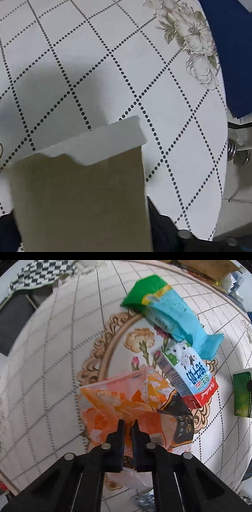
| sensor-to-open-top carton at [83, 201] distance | 7.8 centimetres |
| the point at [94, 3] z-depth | 21.4 centimetres |
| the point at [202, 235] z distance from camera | 16.9 centimetres |
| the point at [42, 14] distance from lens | 19.3 centimetres |
